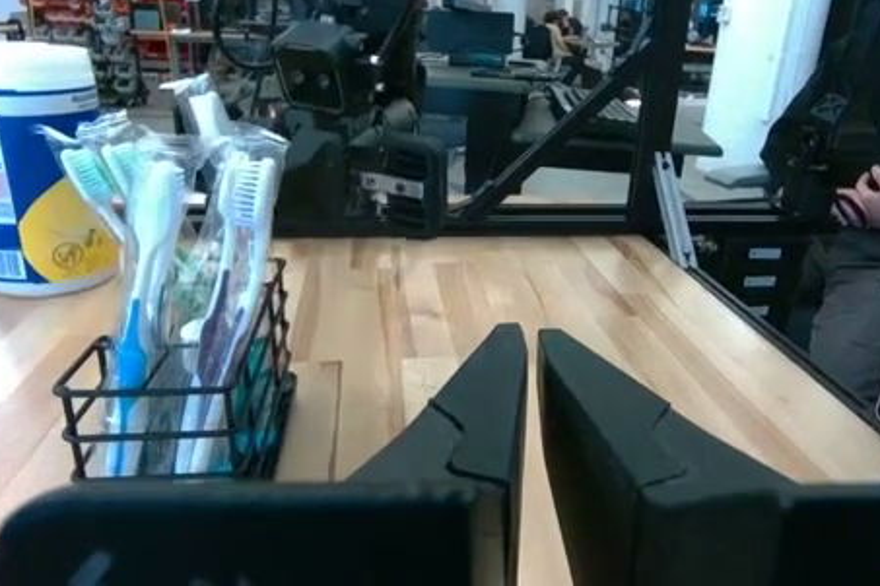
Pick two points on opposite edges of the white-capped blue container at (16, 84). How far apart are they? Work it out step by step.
Actual size: about 23.6 cm
Edge pixels: (10, 41), (58, 294)
Size in pixels = sqrt((58 - 10)^2 + (294 - 41)^2) = 258 px
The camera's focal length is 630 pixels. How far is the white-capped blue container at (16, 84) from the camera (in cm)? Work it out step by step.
Depth = focal length * actual size / size in pixels = 630 * 23.6 / 258 = 57.6 cm
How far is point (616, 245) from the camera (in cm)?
84.3
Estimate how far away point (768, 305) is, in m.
1.00
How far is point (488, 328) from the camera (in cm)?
60.1
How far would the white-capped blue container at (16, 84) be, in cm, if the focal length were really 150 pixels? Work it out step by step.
Depth = focal length * actual size / size in pixels = 150 * 23.6 / 258 = 13.7 cm
